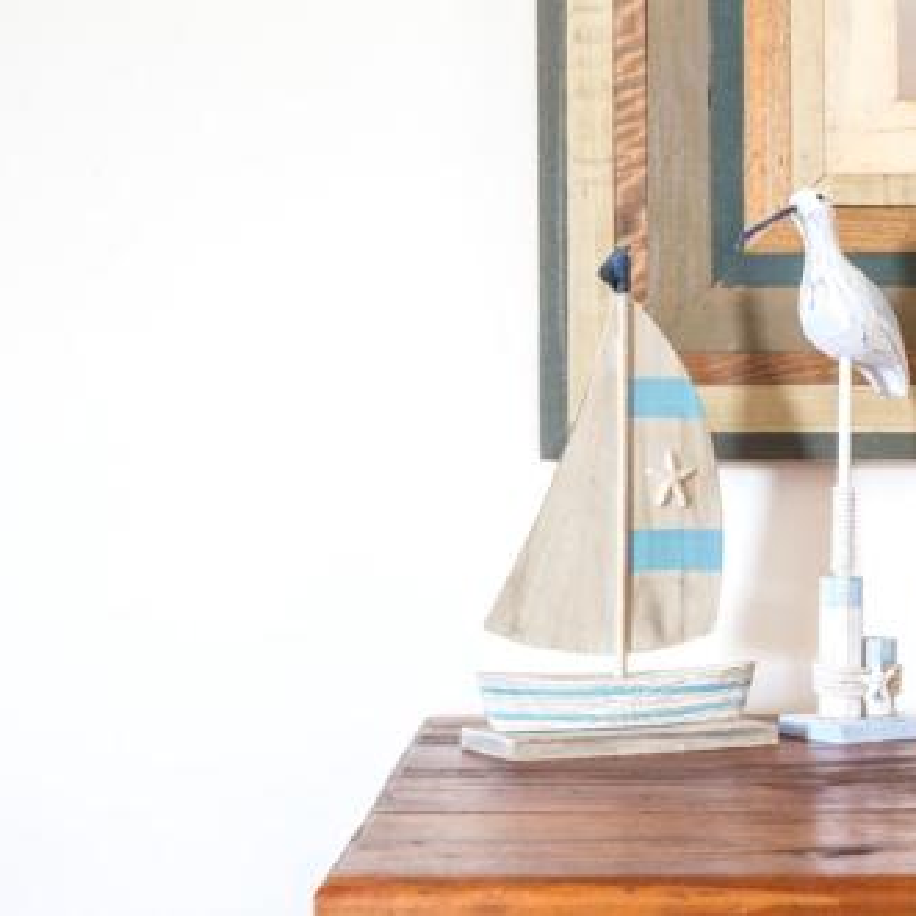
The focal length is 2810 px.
Q1. What's the distance to the wooden mast from the camera position? Measure in m. A rough figure will do. Reply in plain English.
A1. The distance from the camera to the wooden mast comes out to 1.7 meters.

Q2. Which is at a greater distance from the camera, pixel (521, 192) or the boat base stand at (618, 740)? Reply in plain English.
A2. Given pixel (521, 192) and the boat base stand at (618, 740), the farther one from the lens is pixel (521, 192).

Q3. Please tell me the depth of pixel (845, 720) as seen from the camera. Measure in m. A rough figure will do. Reply in plain English.
A3. Along the camera's viewing axis, pixel (845, 720) is 1.7 meters out.

Q4. Along the viewing direction, how far away is the white bird figurine at (886, 372)? Measure in m. A rough figure will do. Reply in plain English.
A4. The white bird figurine at (886, 372) sits 1.8 meters from the camera.

Q5. Please report the distance between the lens and the sailboat hull at (612, 698). Measure in m. A rough figure will do. Reply in plain English.
A5. Relative to the camera, the sailboat hull at (612, 698) sits at a depth of 1.6 meters.

Q6. The decorative wooden sailboat is how far from the camera? Measure in m. A rough figure will do. Reply in plain English.
A6. The image puts the decorative wooden sailboat at a depth of 1.6 meters.

